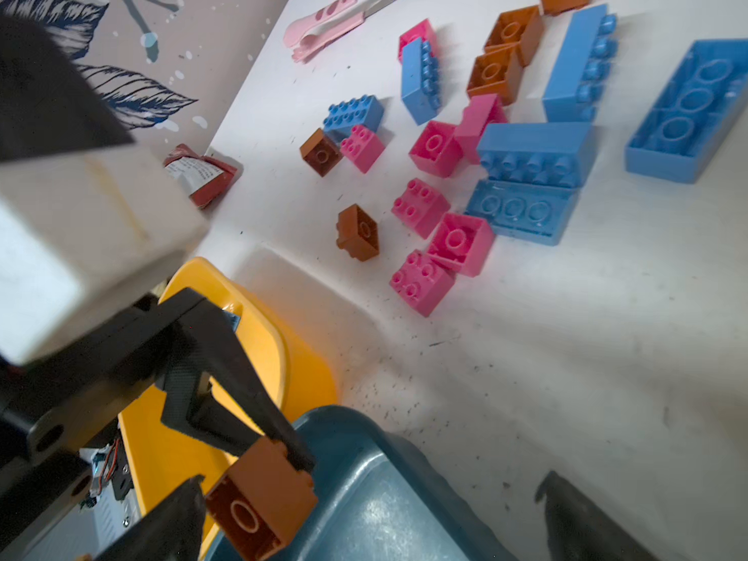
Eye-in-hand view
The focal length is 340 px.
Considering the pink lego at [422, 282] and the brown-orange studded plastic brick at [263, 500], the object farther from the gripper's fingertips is the pink lego.
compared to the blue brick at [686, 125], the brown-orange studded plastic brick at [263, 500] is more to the left in this shot.
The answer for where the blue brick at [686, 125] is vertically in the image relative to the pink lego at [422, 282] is up.
